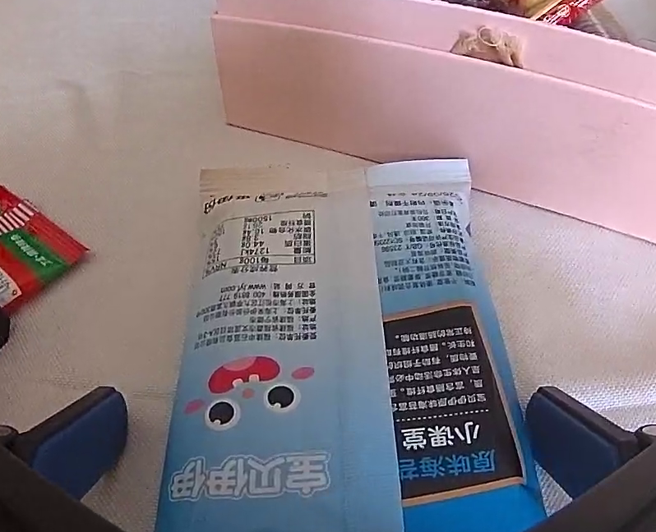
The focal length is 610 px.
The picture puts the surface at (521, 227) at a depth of 20.1 cm.
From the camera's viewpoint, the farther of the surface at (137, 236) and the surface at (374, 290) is the surface at (137, 236).
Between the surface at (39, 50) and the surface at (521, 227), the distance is 30.0 cm.
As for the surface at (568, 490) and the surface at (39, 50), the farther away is the surface at (39, 50).
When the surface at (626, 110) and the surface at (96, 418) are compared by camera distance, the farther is the surface at (626, 110).
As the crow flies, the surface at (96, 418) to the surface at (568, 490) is 9.6 cm.
